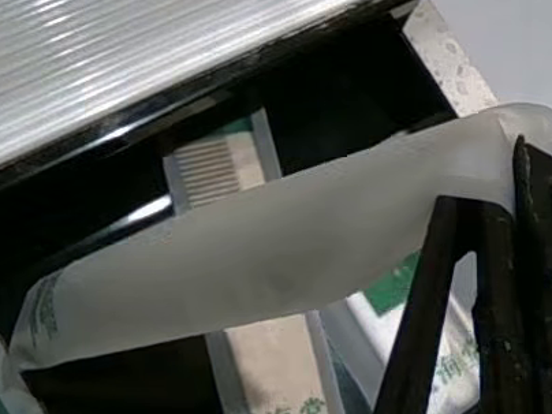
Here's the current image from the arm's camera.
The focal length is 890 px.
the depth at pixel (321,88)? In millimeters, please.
332 millimeters

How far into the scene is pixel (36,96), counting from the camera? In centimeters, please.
27.4 centimeters

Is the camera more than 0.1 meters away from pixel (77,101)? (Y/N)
Y

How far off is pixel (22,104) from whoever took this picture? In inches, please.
10.7 inches

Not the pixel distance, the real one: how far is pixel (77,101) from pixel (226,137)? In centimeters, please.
6.0 centimeters

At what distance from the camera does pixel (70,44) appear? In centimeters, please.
28.3 centimeters

